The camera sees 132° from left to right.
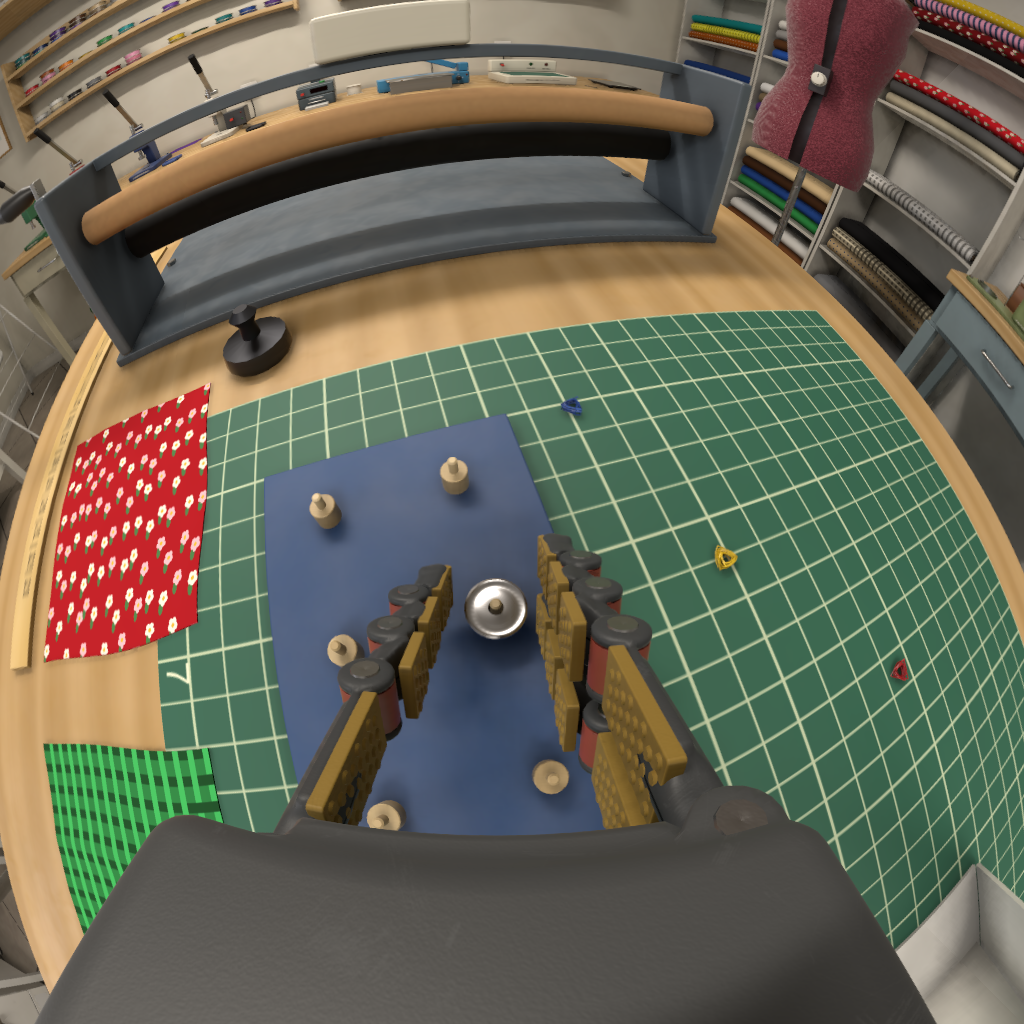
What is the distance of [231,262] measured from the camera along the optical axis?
14.56 inches

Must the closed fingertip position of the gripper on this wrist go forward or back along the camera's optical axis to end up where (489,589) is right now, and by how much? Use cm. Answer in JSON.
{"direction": "forward", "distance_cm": 2.4}

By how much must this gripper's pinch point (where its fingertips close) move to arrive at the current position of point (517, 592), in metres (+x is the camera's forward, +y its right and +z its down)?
(0.024, 0.009, -0.001)

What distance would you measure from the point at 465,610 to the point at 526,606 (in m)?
0.026

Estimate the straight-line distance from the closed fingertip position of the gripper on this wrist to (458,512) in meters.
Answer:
0.071

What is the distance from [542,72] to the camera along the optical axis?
1228 millimetres

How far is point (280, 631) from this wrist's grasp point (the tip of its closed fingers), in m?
0.111

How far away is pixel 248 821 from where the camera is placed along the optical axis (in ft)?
0.491

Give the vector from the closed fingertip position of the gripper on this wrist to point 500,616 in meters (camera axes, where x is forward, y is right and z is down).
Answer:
(0.018, 0.002, 0.008)

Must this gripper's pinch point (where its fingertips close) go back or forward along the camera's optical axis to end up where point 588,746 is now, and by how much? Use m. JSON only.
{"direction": "back", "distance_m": 0.060}

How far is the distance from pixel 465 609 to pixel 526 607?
26 millimetres

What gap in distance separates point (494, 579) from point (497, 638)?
0.026 m

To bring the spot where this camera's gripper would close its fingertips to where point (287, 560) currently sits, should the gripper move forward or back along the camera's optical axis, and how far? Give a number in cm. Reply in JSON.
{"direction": "forward", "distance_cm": 4.3}

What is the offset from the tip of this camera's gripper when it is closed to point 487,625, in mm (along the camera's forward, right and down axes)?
(16, -3, 12)

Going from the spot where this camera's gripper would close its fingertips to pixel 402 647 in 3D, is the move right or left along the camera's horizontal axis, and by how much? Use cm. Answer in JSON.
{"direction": "left", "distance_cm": 2.4}

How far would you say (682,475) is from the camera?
248 millimetres

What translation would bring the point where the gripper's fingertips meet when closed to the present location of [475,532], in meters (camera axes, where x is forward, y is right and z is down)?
(0.053, -0.011, -0.025)

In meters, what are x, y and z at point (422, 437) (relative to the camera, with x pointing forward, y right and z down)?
(0.247, -0.051, -0.042)

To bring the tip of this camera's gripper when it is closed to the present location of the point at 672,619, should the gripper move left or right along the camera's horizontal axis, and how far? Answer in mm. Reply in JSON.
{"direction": "right", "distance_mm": 87}

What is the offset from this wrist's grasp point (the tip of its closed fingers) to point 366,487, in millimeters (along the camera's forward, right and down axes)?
(65, -71, -49)
